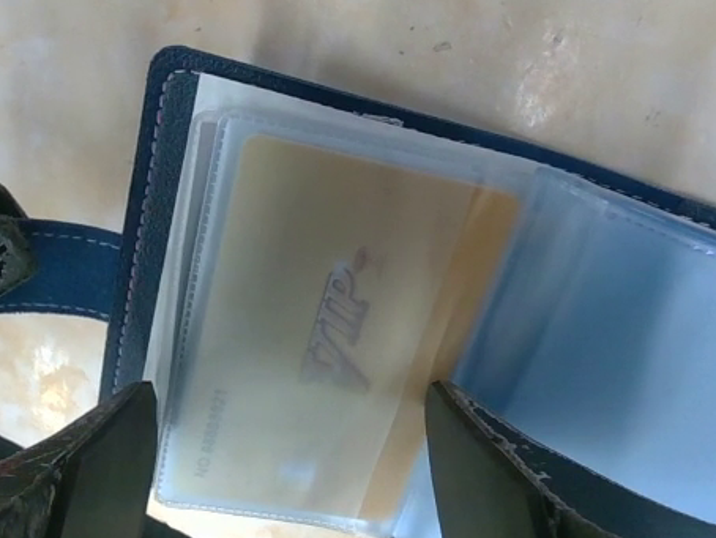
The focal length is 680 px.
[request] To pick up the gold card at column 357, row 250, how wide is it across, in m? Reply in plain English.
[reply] To grasp the gold card at column 357, row 250, the gripper must open about 0.051 meters.
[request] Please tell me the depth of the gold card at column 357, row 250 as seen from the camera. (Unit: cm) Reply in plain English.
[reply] Along the camera's viewing axis, the gold card at column 357, row 250 is 13.1 centimeters out.
